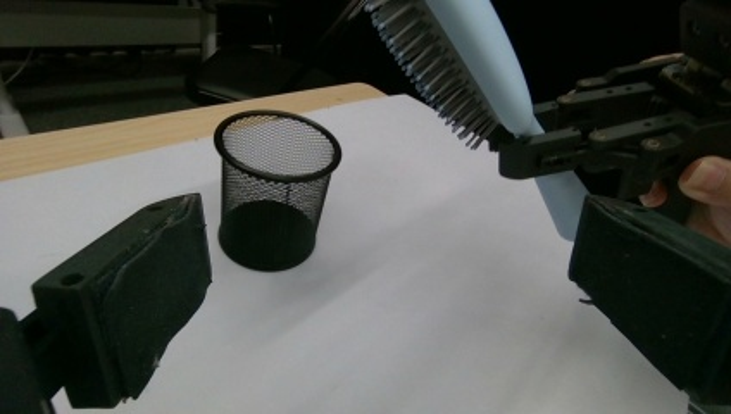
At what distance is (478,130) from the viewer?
7.46 inches

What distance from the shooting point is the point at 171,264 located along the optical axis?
0.076 metres

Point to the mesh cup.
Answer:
(276, 188)

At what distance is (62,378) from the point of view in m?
0.060

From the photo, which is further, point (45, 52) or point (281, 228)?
point (45, 52)

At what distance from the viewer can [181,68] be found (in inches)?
77.61

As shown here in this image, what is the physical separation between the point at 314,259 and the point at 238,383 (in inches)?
4.68

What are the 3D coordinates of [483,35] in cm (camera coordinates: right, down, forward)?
(4.9, -7.2, 15.5)

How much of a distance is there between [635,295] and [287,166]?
0.948 ft

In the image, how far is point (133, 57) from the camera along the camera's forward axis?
1.931 m

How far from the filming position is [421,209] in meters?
0.419

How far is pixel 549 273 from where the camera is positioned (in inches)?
15.30

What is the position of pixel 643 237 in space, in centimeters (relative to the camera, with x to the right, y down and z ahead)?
(5.4, 0.6, 7.3)

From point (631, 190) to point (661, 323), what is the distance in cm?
16.3

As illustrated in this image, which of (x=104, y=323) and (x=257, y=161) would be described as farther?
(x=257, y=161)

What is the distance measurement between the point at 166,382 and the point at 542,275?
344 mm

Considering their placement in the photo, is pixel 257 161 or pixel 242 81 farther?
pixel 242 81

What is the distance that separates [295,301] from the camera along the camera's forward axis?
287 millimetres
